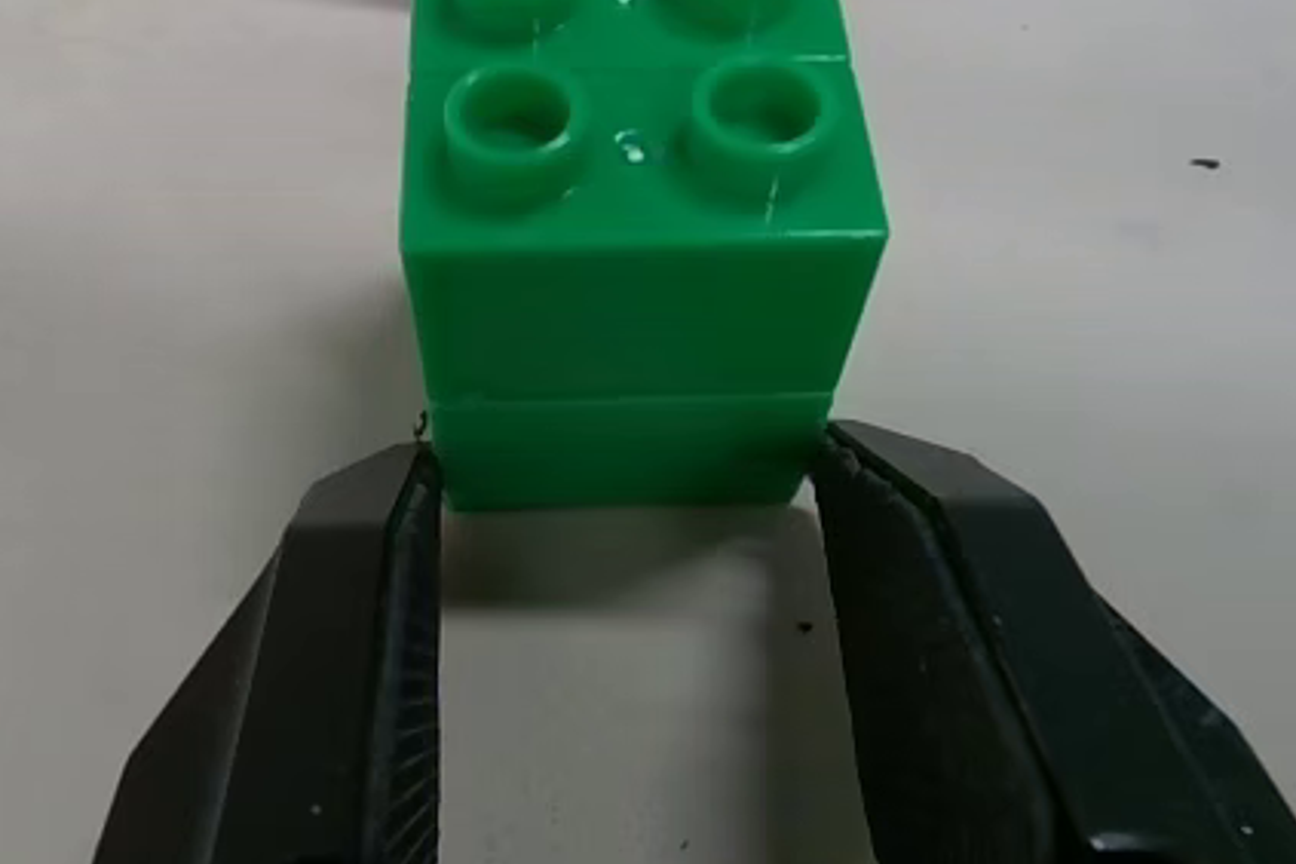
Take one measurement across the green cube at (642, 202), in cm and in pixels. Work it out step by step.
Real span ≈ 3.4 cm
Endpoints: (402, 207), (880, 199)
Span in pixels = √((880 − 402)² + (207 − 199)²) = 478 px
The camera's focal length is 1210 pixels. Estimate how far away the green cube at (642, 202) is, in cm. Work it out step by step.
Depth = focal length × real span / span in pixels = 1210 × 3.4 / 478 = 8.6 cm
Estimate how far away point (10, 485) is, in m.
0.108
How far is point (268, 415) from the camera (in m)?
0.111
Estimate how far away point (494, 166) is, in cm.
8.3
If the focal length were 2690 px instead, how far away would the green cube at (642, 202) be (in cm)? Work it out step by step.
Depth = focal length × real span / span in pixels = 2690 × 3.4 / 478 = 19.1 cm
